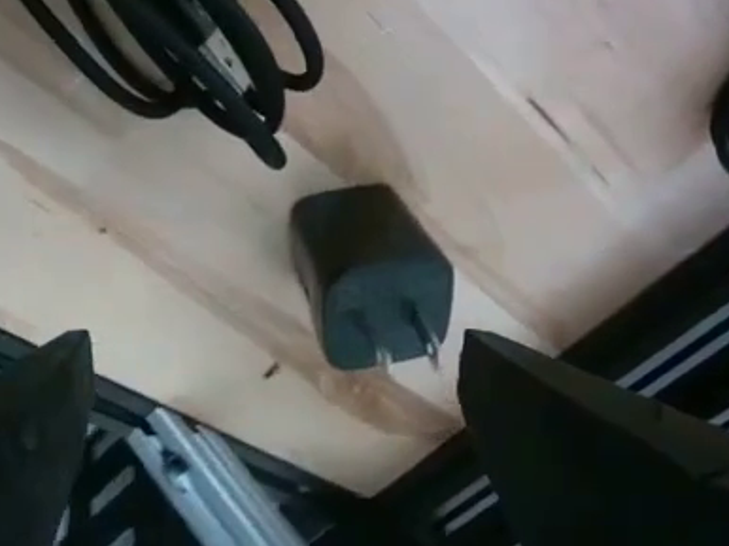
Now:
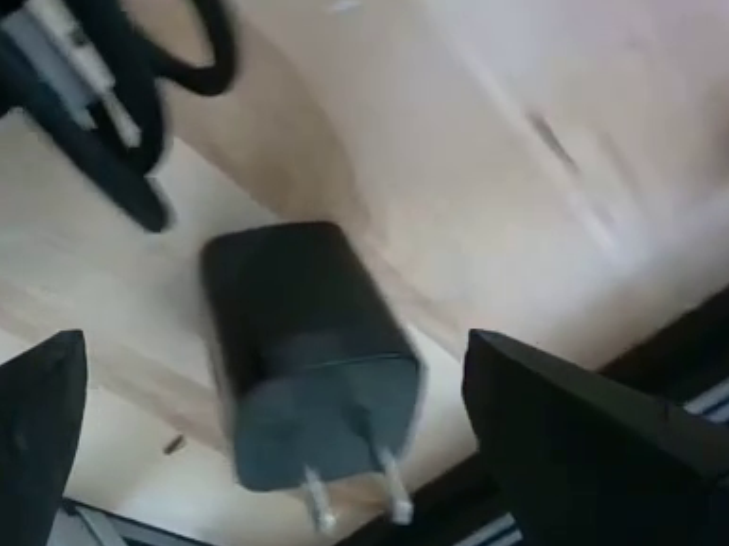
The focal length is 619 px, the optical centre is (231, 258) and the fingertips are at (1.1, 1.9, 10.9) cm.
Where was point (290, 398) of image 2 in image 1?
[359, 290]
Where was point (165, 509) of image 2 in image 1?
[264, 430]
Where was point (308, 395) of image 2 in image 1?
[371, 288]
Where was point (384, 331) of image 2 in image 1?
[427, 250]
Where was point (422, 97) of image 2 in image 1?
[444, 89]
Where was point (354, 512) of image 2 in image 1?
[418, 442]
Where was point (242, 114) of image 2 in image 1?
[319, 107]
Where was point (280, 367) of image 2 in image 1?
[350, 267]
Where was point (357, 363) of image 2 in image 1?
[406, 264]
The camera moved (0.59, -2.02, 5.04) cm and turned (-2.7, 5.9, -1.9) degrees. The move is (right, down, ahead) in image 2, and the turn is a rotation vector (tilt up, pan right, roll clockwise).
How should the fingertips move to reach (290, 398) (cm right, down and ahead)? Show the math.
Same point in image 1: (359, 290)
Lens distortion: small
Corrected for the turn = (359, 290) rotated by (2.7, -5.9, 1.9) degrees = (293, 264)
Disparity in y = 264 − 398 = -134 px
Pixels from centre = 264 − 258 = 6 px
Depth = (focal length × move down − pixels from centre × move ahead) ÷ disparity = (619 × (-2.02) − 6 × 5.04) ÷ (-134) = (-1250.38 − 30.24) ÷ (-134) = -1280.62 ÷ (-134) = 9.6 cm
Right of the camera = (x − centre x) × depth ÷ focal length = (290 − 231) × 9.6 ÷ 619 = 0.9 cm
Down from the camera = (y − centre y) × depth ÷ focal length = (398 − 258) × 9.6 ÷ 619 = 2.2 cm
From the fingertips = (right, down, depth) − fingertips = (0.9, 2.2, 9.6) − (1.1, 1.9, 10.9) = (-0.2, 0.3, -1.3) cm
Would closing now pinch that exact spot? yes
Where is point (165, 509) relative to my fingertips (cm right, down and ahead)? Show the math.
Same point in image 1: (264, 430)
Lens distortion: small
Corrected for the turn = (264, 430) rotated by (2.7, -5.9, 1.9) degrees = (195, 399)
Disparity in y = 399 − 509 = -110 px
Pixels from centre = 399 − 258 = 141 px
Depth = (focal length × move down − pixels from centre × move ahead) ÷ disparity = (619 × (-2.02) − 141 × 5.04) ÷ (-110) = (-1250.38 − 710.64) ÷ (-110) = -1961.02 ÷ (-110) = 17.8 cm
Right of the camera = (x − centre x) × depth ÷ focal length = (165 − 231) × 17.8 ÷ 619 = -1.9 cm
Down from the camera = (y − centre y) × depth ÷ focal length = (509 − 258) × 17.8 ÷ 619 = 7.2 cm
From the fingertips = (right, down, depth) − fingertips = (-1.9, 7.2, 17.8) − (1.1, 1.9, 10.9) = (-3.0, 5.3, 6.9) cm
Would closing now pinch that exact spot? no
